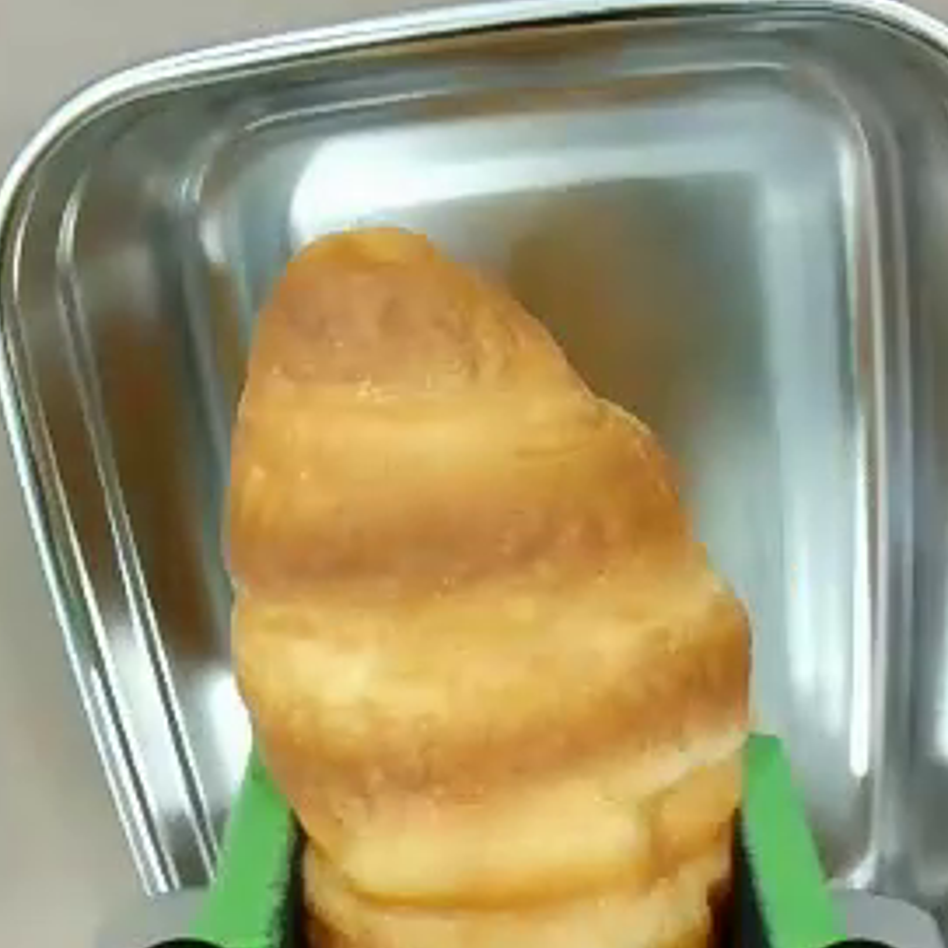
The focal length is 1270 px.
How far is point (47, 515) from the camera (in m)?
0.152
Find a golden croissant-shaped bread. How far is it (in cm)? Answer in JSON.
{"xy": [491, 641], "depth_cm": 11.0}
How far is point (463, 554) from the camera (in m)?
0.110
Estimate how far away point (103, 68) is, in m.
0.191
